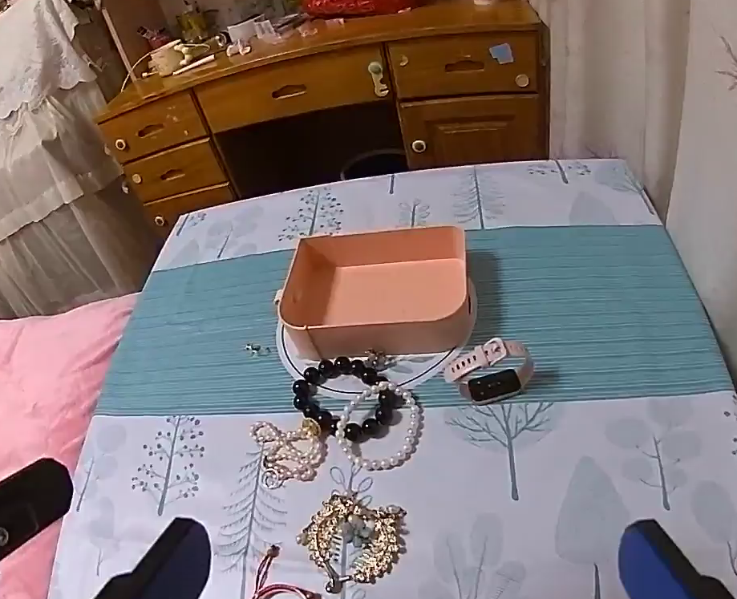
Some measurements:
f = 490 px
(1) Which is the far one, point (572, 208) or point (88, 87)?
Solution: point (88, 87)
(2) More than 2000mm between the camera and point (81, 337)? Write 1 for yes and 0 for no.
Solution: 0
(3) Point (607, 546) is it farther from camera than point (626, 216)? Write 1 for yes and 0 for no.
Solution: 0
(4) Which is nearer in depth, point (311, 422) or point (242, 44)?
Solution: point (311, 422)
